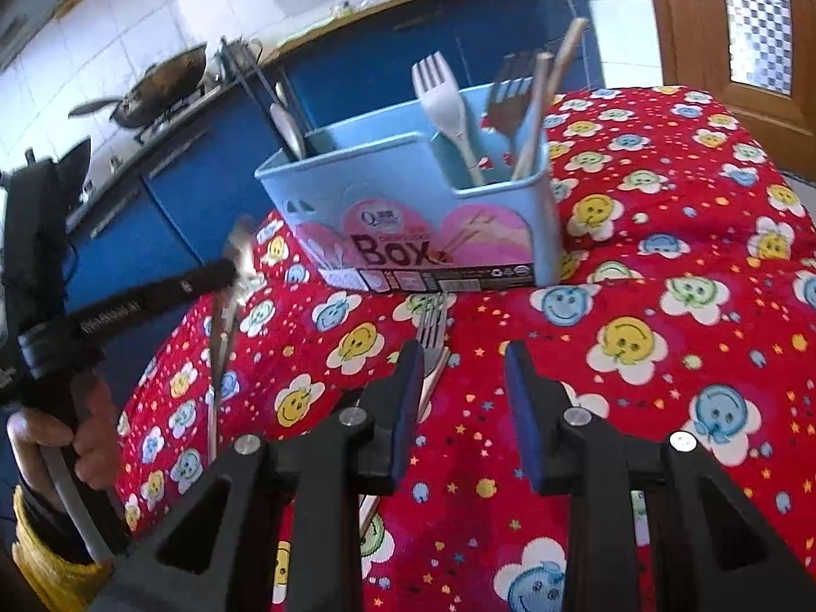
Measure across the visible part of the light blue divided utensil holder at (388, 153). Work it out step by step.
Physical size ≈ 12.6 cm
Edges: (393, 106), (421, 291)
Size in the image = √((421 − 393)² + (291 − 106)²) = 187 px
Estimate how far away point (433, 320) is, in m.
0.208
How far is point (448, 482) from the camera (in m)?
0.137
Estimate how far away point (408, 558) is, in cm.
11.3
